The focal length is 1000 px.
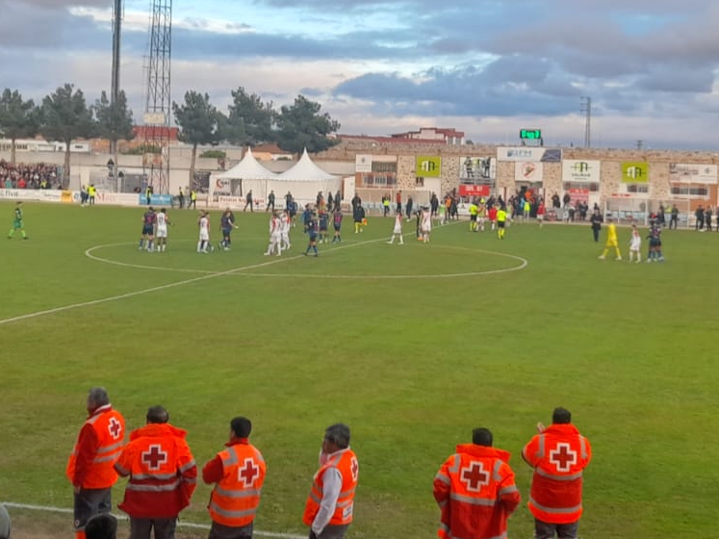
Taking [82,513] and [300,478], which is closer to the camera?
[82,513]

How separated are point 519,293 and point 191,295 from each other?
8.66m

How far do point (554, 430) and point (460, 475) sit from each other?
1.28 m

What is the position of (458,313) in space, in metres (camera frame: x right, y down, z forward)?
(2.28, 0.97, 23.19)

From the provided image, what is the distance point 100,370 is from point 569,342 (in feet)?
29.4

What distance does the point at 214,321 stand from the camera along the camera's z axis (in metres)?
21.3

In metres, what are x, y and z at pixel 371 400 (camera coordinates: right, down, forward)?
(0.17, 1.89, 14.93)

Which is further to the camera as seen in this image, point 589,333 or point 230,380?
point 589,333

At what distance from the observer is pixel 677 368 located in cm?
1767

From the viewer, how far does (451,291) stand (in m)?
27.0

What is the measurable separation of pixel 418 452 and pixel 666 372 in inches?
261

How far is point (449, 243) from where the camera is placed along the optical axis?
1676 inches

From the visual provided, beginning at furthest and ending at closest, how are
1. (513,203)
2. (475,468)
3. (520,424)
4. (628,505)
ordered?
(513,203), (520,424), (628,505), (475,468)

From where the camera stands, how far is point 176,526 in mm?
9891

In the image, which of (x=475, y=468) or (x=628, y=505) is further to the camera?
(x=628, y=505)

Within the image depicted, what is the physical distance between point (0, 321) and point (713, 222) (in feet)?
165

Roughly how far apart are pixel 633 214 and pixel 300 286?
139 ft

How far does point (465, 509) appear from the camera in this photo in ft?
27.6

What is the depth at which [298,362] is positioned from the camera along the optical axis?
17361 mm

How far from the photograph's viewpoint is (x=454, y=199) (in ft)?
213

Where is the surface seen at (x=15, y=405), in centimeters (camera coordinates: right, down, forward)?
(-478, 186, 1435)

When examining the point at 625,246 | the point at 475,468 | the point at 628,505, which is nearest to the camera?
the point at 475,468

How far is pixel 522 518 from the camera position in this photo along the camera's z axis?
1112 centimetres
